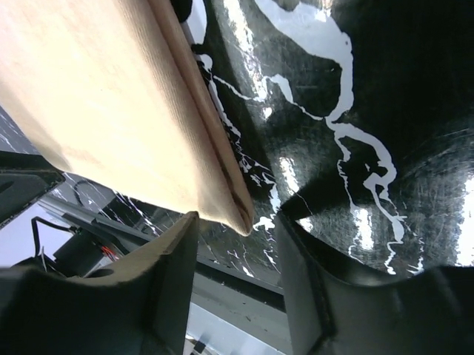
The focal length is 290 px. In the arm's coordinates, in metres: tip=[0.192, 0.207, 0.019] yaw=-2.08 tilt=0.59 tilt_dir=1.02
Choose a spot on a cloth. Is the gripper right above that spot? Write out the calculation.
Cloth: at (102, 86)
Going straight down, the gripper lands at: (236, 218)
Gap right in the picture ≈ -0.073 m
Gap up in the picture ≈ 0.053 m
Picture right, in the arm's axes = (cos(yaw), sin(yaw)) = (cos(-2.08), sin(-2.08)) = (-0.487, -0.873)
Picture up, in the arm's axes = (-sin(yaw), cos(yaw)) = (0.873, -0.487)
Move = gap right × picture right + gap up × picture up = -0.073 × (-0.487, -0.873) + 0.053 × (0.873, -0.487) = (0.082, 0.038) m
Target = tip + move = (0.192, 0.207) + (0.082, 0.038) = (0.274, 0.245) m
Length of the move = √(0.082² + 0.038²) = 0.090 m
Lined up (within 0.02 m)? 0.090 ≥ 0.02, so no
